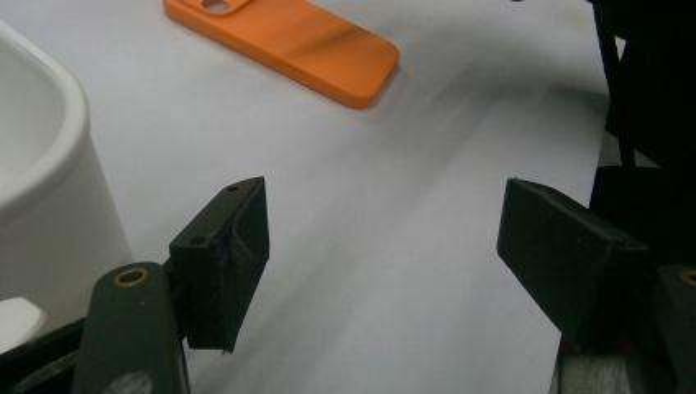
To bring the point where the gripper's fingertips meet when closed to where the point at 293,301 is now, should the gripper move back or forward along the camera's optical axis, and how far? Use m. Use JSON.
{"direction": "forward", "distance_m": 0.039}

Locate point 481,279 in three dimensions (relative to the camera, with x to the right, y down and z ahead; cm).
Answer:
(6.8, 4.2, 18.0)

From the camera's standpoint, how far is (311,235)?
170 millimetres

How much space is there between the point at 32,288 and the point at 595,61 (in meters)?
0.451

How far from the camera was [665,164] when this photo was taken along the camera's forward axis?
27.3 cm

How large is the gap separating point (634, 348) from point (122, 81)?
23.6 cm

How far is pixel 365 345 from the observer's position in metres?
0.148

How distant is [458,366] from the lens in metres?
0.153

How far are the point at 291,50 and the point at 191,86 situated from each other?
0.218 feet

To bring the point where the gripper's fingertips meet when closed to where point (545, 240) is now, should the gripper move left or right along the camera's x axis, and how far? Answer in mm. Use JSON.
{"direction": "right", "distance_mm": 38}

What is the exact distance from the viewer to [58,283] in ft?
0.242

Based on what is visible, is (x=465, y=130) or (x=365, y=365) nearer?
(x=365, y=365)

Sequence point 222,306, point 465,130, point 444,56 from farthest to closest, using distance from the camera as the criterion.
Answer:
point 444,56, point 465,130, point 222,306

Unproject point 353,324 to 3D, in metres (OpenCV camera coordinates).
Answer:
(0.002, 0.054, 0.152)

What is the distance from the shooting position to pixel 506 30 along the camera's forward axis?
34.8cm

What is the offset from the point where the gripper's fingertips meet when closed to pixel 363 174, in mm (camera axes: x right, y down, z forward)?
(-1, -14, 88)

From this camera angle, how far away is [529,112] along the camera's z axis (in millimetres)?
278

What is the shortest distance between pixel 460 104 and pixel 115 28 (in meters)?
0.231

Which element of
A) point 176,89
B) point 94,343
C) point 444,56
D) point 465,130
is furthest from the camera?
point 444,56

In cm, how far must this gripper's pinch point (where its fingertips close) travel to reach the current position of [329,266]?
6.3

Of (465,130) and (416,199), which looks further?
(465,130)

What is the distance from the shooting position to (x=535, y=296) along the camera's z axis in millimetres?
90

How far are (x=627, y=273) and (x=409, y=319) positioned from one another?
102mm

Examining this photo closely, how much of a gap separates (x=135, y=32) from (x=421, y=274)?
0.726 ft

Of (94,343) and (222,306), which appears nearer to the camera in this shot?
(94,343)

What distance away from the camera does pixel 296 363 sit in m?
0.137

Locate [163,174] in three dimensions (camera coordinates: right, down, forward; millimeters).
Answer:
(-87, -11, 167)
